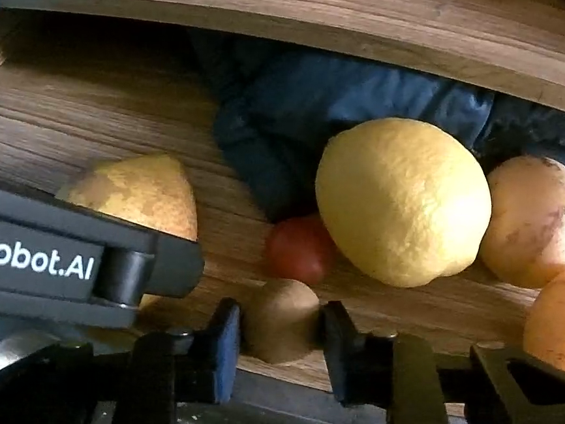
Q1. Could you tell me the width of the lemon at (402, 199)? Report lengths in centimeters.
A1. ~5.6 cm

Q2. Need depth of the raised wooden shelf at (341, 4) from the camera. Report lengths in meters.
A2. ~0.167 m

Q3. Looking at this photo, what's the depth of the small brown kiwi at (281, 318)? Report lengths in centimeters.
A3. ~13.4 cm

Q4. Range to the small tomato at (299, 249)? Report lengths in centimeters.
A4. ~16.8 cm

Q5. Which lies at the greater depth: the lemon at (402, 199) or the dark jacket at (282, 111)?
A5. the dark jacket

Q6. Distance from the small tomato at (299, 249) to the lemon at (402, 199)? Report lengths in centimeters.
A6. ~4.1 cm

